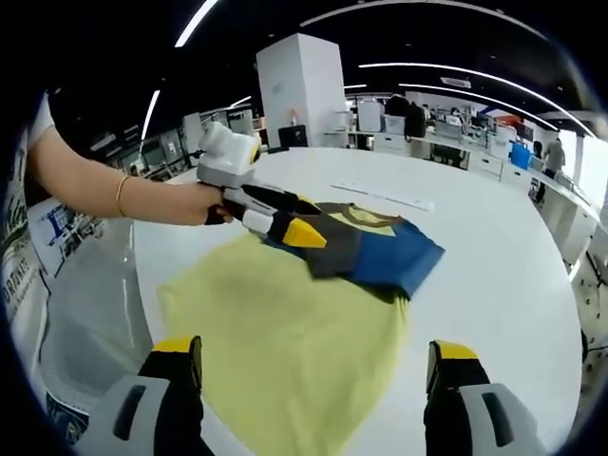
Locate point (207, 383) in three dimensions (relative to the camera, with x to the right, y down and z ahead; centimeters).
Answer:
(-11.8, 15.7, 16.6)

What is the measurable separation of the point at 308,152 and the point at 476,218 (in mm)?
975

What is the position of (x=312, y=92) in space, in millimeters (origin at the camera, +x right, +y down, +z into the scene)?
(4, -2313, 2394)

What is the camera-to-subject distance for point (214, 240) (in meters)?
0.409

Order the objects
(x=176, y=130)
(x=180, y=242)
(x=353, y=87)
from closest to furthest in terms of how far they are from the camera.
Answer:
(x=180, y=242) → (x=176, y=130) → (x=353, y=87)

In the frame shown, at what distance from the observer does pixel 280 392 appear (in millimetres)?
161

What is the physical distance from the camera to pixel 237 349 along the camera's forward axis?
0.672 feet

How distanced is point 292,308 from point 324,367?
0.090 m

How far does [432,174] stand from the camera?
0.632m

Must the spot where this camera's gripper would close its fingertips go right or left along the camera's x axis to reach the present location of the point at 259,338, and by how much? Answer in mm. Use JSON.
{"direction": "left", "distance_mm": 73}

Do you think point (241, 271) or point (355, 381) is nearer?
point (355, 381)

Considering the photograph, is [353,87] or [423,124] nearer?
[423,124]

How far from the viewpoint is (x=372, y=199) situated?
0.479 metres

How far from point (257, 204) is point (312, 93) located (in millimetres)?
3133

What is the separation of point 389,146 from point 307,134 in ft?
4.104

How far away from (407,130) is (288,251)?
233.1 centimetres

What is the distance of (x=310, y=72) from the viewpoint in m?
2.220

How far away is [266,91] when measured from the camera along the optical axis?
2.680 meters

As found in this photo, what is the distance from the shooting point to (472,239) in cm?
30.9

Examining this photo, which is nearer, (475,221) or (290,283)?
(290,283)

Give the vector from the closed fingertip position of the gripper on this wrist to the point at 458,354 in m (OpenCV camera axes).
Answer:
(0.061, -0.001, -0.059)

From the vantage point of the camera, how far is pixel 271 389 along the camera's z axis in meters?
0.164

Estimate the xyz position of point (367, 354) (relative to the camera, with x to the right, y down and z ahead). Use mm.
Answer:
(58, 116, 184)

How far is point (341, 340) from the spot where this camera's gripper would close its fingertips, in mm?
94

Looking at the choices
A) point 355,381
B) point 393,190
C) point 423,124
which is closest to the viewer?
point 355,381

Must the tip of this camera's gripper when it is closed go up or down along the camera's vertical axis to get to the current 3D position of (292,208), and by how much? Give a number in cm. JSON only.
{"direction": "up", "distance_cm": 11.0}

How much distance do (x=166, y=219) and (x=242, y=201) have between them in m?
0.108
